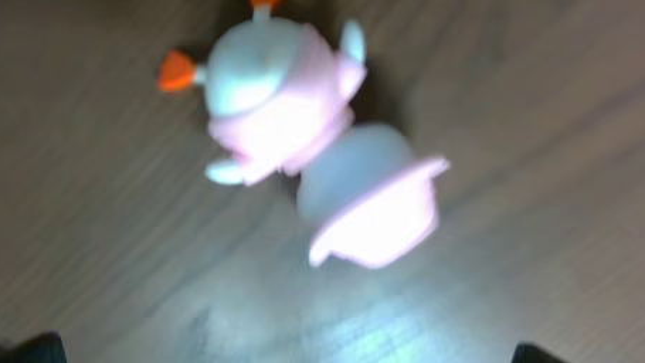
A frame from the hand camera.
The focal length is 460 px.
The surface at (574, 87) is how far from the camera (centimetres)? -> Roughly 21.6 cm
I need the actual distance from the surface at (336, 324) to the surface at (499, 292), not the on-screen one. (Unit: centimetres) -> Roughly 8.3 cm
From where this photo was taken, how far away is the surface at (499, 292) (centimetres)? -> Roughly 23.5 cm
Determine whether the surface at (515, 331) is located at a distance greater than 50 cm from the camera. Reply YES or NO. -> NO
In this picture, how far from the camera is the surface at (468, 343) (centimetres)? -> Roughly 24.0 cm
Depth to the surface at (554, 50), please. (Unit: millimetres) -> Roughly 211 mm
